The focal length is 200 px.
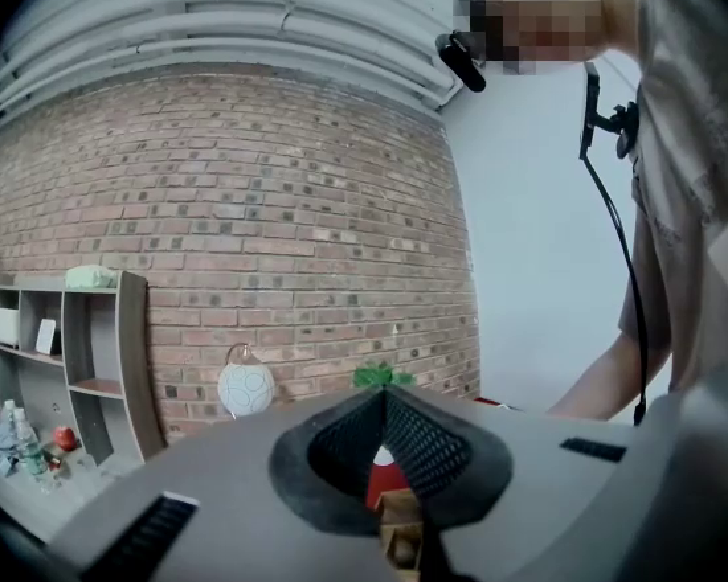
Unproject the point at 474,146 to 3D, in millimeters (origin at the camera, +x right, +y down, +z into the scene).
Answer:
(672, -898, 954)

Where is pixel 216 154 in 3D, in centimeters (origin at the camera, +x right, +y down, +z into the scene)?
(-57.8, -51.9, 58.2)

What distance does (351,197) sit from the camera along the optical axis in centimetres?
78.0

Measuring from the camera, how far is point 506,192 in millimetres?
823

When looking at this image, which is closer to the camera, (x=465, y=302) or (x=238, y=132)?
(x=238, y=132)

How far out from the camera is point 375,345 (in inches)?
29.36

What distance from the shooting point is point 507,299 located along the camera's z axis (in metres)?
0.848

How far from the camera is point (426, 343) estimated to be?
2.748ft

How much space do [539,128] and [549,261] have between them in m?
0.681

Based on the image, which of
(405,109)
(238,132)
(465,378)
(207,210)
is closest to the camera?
(207,210)

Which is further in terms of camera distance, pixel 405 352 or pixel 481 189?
pixel 481 189

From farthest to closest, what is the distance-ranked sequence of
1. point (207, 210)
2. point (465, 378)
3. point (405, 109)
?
point (405, 109), point (465, 378), point (207, 210)

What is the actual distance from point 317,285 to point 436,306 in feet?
1.771

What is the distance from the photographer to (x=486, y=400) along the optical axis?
2.955 feet

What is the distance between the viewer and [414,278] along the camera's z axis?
0.851 metres

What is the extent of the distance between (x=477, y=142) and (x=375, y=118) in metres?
0.639

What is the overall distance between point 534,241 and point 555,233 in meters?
0.104

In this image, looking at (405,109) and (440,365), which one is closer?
(440,365)

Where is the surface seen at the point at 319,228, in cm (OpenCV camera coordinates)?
(-16.6, -23.3, 71.5)

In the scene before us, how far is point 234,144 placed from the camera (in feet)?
2.002

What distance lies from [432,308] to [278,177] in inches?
33.13

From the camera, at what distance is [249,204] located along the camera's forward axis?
625mm

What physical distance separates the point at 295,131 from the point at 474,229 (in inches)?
41.09
